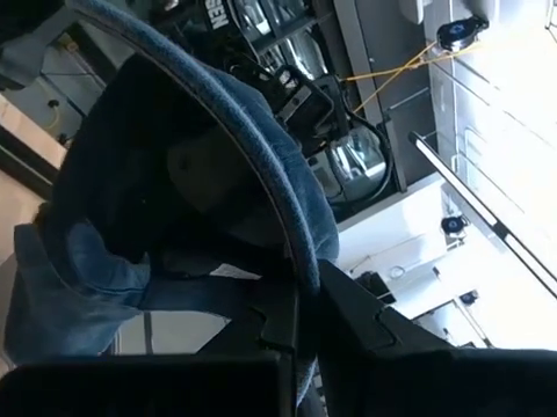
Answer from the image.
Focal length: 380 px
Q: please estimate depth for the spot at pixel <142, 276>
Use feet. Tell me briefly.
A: It's roughly 0.5 feet from the lens.
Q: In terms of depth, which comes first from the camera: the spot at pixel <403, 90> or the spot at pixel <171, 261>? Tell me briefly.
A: It's the spot at pixel <171, 261>.
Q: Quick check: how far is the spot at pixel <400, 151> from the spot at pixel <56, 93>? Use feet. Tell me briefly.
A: Somewhere around 11.9 feet.
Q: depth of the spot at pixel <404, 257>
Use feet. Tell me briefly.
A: About 15.2 feet from the camera.
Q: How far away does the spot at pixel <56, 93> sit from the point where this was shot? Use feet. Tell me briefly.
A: The camera is 9.0 feet from the spot at pixel <56, 93>.
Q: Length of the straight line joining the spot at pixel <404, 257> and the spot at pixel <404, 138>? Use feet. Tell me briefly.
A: Estimated: 4.8 feet.
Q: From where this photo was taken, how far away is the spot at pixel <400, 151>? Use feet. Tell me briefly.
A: Its depth is about 15.0 feet.
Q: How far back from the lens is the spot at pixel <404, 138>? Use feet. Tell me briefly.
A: Estimated at 14.9 feet.
